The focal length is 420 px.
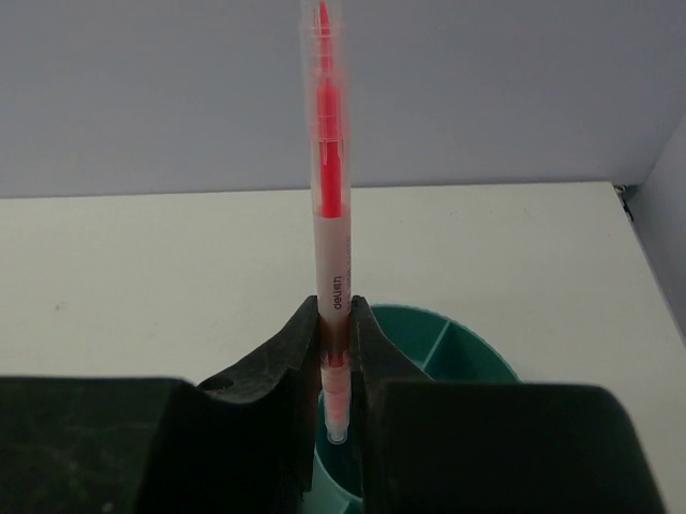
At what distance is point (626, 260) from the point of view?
35.6cm

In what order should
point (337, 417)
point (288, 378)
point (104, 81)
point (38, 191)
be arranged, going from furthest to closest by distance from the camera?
point (38, 191)
point (104, 81)
point (337, 417)
point (288, 378)

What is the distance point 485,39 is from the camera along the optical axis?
0.32 meters

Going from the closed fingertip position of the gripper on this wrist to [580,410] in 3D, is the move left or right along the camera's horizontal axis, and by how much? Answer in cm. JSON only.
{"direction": "right", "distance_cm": 2.4}

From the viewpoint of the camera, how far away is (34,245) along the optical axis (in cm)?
43.5

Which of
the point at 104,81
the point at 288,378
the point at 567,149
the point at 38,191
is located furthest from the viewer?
the point at 38,191

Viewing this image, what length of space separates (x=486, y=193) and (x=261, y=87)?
0.23 meters

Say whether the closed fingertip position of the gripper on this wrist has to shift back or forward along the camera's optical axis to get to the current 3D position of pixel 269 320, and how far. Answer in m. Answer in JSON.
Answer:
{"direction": "forward", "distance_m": 0.204}

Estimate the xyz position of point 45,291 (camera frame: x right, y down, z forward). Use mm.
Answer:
(-291, 36, 395)

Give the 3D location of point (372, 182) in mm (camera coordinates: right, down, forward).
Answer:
(21, -74, 436)

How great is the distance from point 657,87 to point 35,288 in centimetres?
57.8

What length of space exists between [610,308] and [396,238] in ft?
0.61

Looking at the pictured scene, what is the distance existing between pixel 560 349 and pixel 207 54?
0.36 m

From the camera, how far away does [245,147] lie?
408 millimetres

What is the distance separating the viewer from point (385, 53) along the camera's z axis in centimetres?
32.8

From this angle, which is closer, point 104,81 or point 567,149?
point 104,81

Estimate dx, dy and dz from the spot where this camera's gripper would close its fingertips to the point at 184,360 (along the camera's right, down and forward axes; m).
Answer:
(-0.129, 0.067, 0.188)

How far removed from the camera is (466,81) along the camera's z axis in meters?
0.34

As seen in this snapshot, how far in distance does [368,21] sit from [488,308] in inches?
9.46

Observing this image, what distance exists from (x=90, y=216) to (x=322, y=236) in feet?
1.44

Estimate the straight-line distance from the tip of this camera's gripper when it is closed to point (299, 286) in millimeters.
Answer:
226

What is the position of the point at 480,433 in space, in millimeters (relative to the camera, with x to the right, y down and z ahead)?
(10, 14, 32)

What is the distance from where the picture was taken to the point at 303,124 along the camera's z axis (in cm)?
38.5

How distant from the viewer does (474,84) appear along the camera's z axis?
344 millimetres

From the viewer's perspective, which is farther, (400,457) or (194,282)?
(194,282)

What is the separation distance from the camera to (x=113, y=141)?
0.41 m

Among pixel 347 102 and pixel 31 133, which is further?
pixel 31 133
